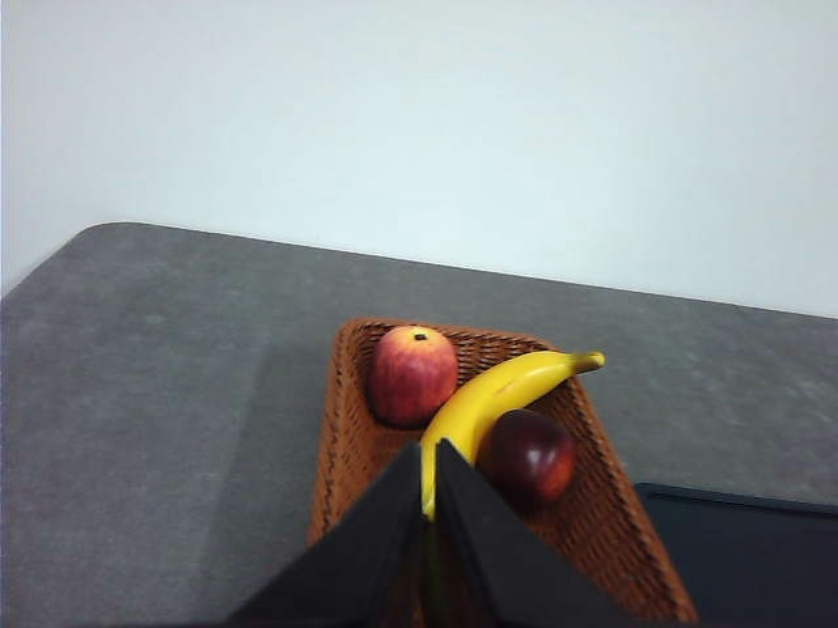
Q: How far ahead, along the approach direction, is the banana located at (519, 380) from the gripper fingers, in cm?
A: 30 centimeters
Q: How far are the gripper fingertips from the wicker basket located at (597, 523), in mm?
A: 289 millimeters
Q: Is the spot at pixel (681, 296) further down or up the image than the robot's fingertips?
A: Up
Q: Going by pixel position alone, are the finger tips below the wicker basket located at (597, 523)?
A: No
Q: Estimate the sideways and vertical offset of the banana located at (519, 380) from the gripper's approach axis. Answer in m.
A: Right by 0.07 meters and down by 0.14 meters
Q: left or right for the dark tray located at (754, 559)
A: Right
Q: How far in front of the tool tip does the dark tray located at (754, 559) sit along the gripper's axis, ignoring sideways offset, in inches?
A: 9 inches
